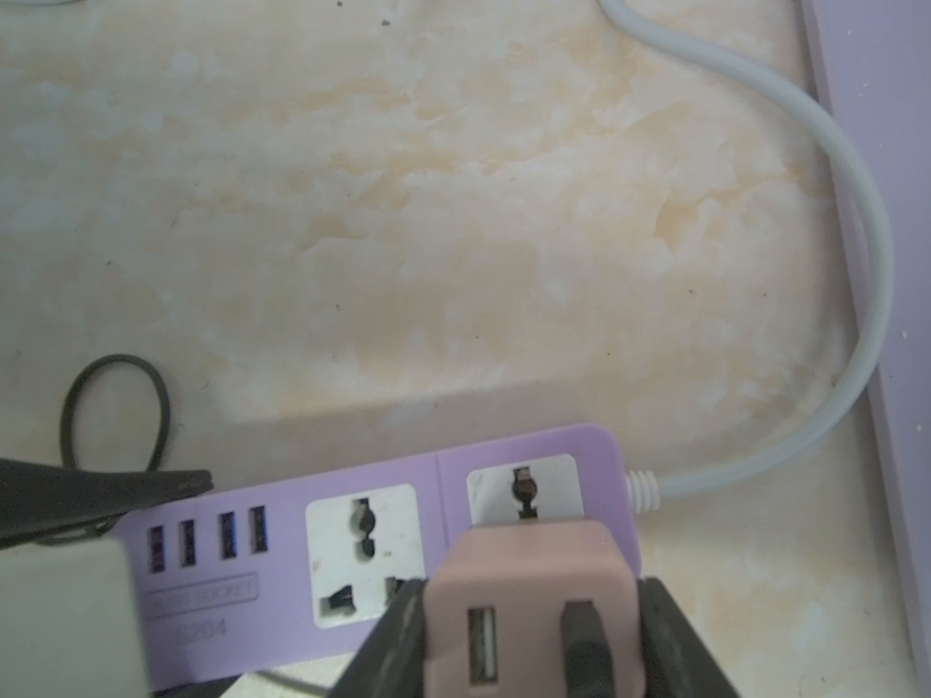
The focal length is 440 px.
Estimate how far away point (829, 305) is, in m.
0.162
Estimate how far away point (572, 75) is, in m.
0.178
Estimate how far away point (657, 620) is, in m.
0.078
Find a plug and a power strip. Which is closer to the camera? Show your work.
Plug: at (531, 593), depth ≈ 7.4 cm
Power strip: at (270, 569), depth ≈ 11.9 cm
Depths: 7.4 < 11.9
Answer: plug
